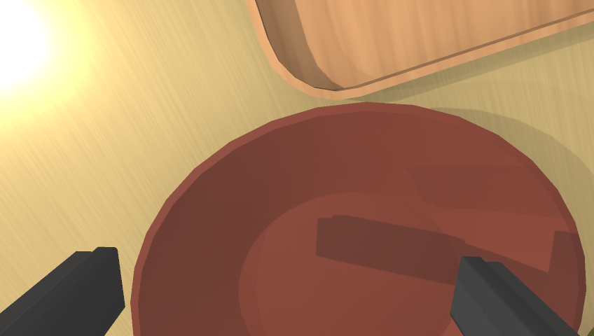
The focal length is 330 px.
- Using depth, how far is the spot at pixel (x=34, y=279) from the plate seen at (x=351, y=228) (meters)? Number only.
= 0.152
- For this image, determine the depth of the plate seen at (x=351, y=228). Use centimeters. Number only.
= 14.7
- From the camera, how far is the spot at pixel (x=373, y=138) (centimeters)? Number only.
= 12.0
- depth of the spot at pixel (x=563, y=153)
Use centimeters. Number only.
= 14.2
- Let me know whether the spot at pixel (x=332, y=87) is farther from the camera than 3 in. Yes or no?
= Yes.
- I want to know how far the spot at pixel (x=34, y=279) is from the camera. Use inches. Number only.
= 6.2
